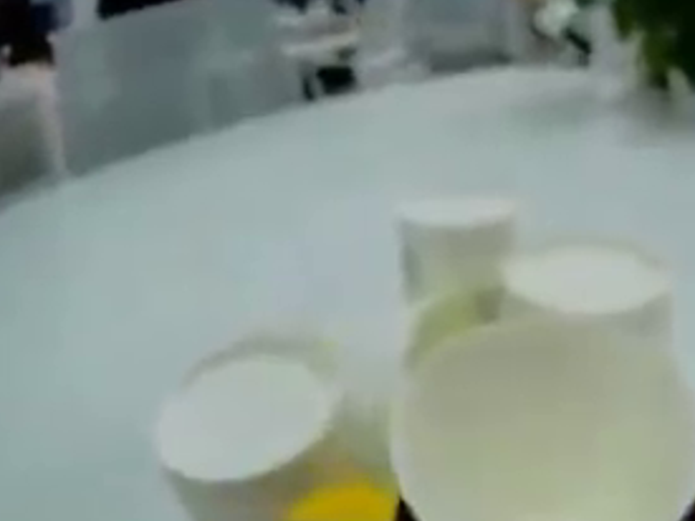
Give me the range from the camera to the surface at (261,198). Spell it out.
fifty-four centimetres
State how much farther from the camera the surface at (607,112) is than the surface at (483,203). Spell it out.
forty-three centimetres
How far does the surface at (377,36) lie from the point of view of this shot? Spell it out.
two hundred sixty-two centimetres
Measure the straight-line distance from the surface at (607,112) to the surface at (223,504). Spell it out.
seventy-one centimetres
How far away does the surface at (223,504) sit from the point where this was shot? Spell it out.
twelve centimetres
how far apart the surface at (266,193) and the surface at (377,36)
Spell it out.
two hundred thirty-three centimetres
